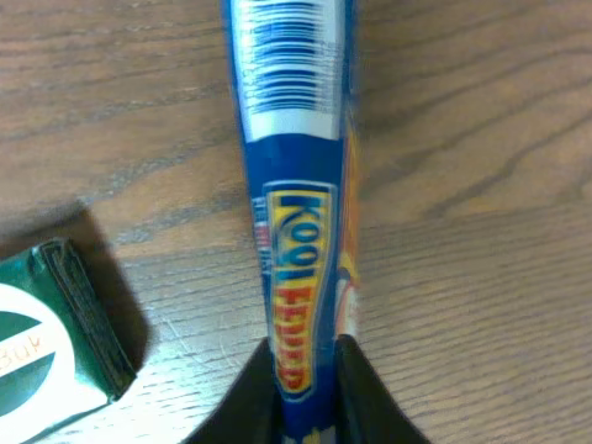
> In this picture, how far from the camera is pixel (48, 69)? Answer in a sentence.
From where the picture was taken, pixel (48, 69) is about 6.2 inches away.
> In this picture, how far from the camera is pixel (102, 249)? Answer in a sentence.
From where the picture was taken, pixel (102, 249) is about 6.4 inches away.
> In this picture, how far from the camera is pixel (486, 202)? Answer in a sentence.
From where the picture was taken, pixel (486, 202) is about 7.0 inches away.
> In this picture, how far from the camera is pixel (526, 394)? Answer in a sentence.
From where the picture was taken, pixel (526, 394) is about 7.2 inches away.
> In this picture, how far from the camera is pixel (70, 147)? Answer in a sentence.
From where the picture was taken, pixel (70, 147) is about 6.3 inches away.
